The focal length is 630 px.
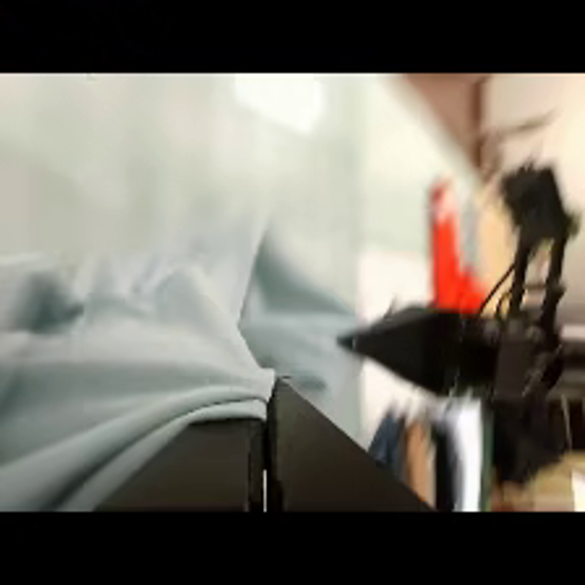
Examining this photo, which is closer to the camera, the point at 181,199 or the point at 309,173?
the point at 181,199

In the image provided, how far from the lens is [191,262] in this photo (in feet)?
1.55

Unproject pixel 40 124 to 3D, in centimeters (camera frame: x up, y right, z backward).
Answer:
(9.7, -12.6, -34.0)

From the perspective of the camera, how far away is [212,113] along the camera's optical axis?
489mm

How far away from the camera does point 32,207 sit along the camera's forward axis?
343 millimetres

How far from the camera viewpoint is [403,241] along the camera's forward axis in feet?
3.24

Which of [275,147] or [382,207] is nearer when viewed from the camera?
[275,147]

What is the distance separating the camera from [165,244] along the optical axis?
1.465 feet

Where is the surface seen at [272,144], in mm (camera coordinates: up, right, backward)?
(147, 0, -585)

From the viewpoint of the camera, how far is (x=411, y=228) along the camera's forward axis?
3.392ft

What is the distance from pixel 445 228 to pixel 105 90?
39.18 inches

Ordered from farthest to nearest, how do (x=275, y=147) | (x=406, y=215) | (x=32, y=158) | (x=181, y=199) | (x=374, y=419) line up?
(x=406, y=215), (x=374, y=419), (x=275, y=147), (x=181, y=199), (x=32, y=158)

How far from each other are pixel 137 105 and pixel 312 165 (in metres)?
0.31

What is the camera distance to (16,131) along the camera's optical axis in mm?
328

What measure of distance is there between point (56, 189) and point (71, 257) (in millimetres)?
40

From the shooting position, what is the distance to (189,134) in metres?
0.47

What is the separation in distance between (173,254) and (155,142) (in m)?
0.08

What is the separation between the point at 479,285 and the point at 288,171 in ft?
3.46

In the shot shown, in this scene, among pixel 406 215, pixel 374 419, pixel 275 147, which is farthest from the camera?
pixel 406 215

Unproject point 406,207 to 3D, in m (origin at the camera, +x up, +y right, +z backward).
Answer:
(0.154, 0.217, -1.020)

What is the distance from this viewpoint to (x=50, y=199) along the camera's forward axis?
0.35m

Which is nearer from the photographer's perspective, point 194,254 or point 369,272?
point 194,254

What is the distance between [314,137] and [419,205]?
44.1 centimetres
